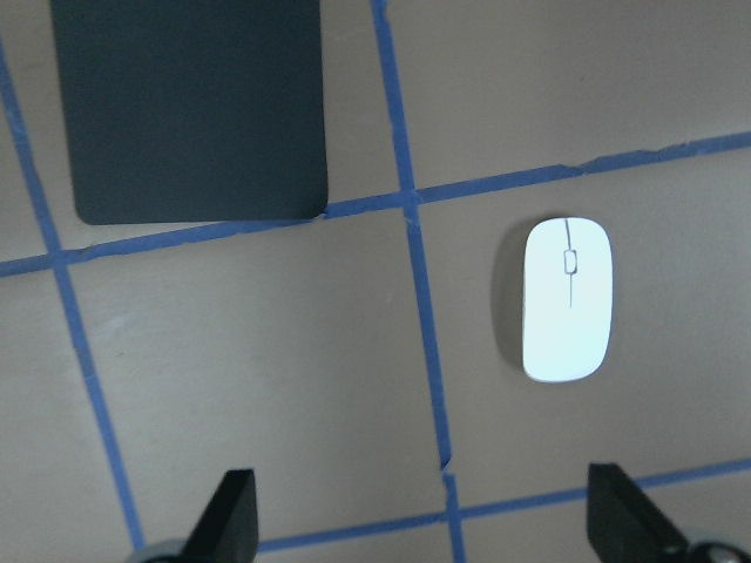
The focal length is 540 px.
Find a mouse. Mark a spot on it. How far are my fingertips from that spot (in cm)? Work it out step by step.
Where the fingertips would meet: pixel (419, 481), depth ≈ 16.0 cm
Mouse: pixel (567, 313), depth ≈ 35.8 cm
Forward = object depth − fingertip depth = 35.8 − 16.0 = 19.8 cm
Right of the fingertips ≈ 11.1 cm
Down from the fingertips ≈ -3.6 cm
Straight-line distance = √(forward² + right² + down²) = √(19.8² + 11.1² + (-3.6)²) = 23.0 cm
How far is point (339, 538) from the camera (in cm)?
41.7
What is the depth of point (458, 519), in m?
0.42
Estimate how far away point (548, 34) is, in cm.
34.3
